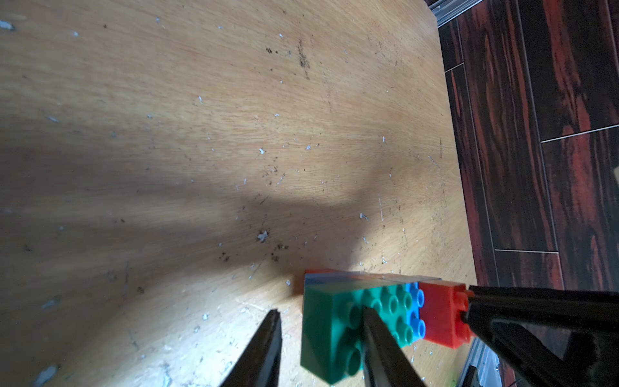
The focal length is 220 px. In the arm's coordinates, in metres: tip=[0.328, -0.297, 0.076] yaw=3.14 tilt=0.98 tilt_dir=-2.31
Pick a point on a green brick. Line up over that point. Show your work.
Green brick: pixel (328, 322)
Where the gripper would land: (317, 318)
Error right in the picture ≈ -0.006 m (measured parallel to the ground, though from here the point appears right of the landing spot)
Error up in the picture ≈ 0.002 m
Picture right, in the arm's axes = (cos(yaw), sin(yaw)) = (cos(3.14), sin(3.14)) = (-1.000, 0.002)
Picture up, in the arm's axes = (-sin(yaw), cos(yaw)) = (-0.002, -1.000)
Move = error right · picture right + error up · picture up = -0.006 · (-1.000, 0.002) + 0.002 · (-0.002, -1.000) = (0.006, -0.002) m
Target = tip + move = (0.328, -0.297) + (0.006, -0.002) = (0.334, -0.299) m
Length of the move = √(0.006² + (-0.002)²) = 0.006 m
Lined up before moving (within 0.02 m)? 0.006 < 0.02, so yes
